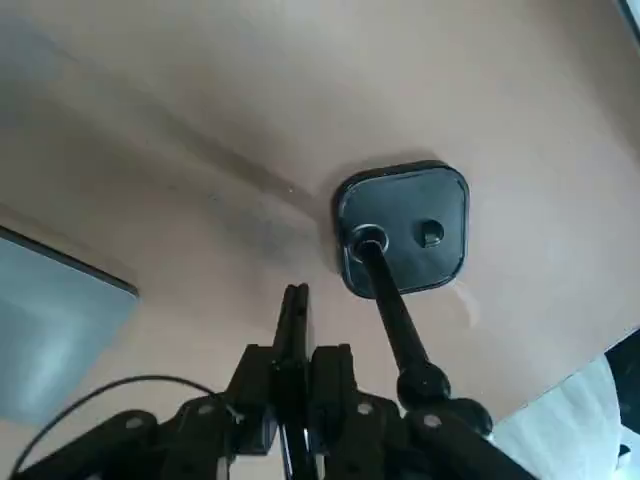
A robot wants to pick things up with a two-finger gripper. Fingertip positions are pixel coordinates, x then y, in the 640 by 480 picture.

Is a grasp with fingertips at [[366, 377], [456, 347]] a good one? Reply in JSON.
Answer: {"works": true}

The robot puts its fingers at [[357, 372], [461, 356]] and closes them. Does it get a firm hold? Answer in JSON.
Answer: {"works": true}

